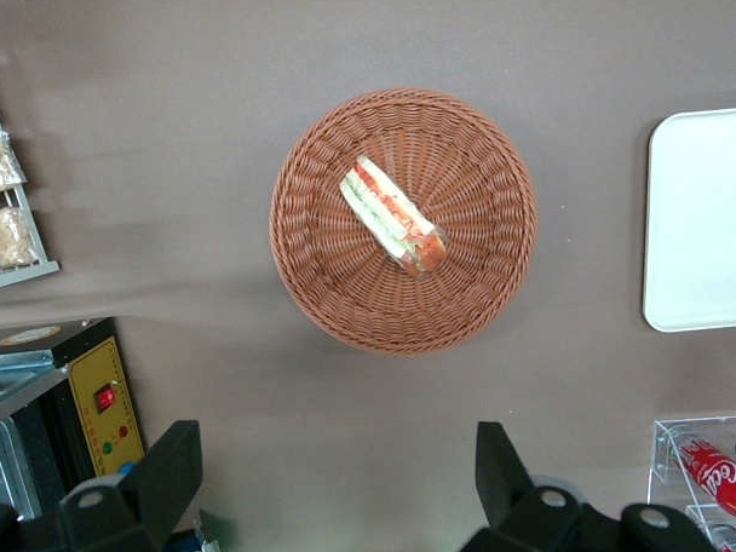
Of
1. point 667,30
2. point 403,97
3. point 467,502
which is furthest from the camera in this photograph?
point 467,502

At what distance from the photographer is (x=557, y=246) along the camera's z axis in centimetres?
57.1

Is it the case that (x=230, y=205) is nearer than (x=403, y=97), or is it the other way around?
(x=403, y=97)

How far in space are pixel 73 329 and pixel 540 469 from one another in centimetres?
62.1

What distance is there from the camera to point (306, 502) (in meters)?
0.652

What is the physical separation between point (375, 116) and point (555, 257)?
0.905ft

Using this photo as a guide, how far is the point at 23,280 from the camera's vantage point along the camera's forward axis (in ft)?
1.945

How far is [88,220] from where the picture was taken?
573mm

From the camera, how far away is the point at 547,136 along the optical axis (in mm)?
544

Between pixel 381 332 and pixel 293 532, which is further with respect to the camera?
pixel 293 532

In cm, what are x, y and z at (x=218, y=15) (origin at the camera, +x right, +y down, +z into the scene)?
(-16.6, -28.9, 52.3)

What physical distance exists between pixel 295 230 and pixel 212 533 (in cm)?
45.7

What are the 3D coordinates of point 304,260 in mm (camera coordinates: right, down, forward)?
(-74, -18, 550)

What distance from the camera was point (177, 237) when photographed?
576 millimetres

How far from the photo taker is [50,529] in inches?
3.97

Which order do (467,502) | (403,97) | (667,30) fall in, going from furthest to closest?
(467,502) > (667,30) > (403,97)

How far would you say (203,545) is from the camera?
0.607 meters

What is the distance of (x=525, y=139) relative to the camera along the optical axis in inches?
21.48

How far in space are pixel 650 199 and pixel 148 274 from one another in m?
0.618

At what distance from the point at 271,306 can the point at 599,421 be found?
0.461 m

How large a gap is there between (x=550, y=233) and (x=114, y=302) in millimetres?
549

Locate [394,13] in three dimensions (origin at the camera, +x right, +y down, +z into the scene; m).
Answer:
(0.029, -0.290, 0.519)
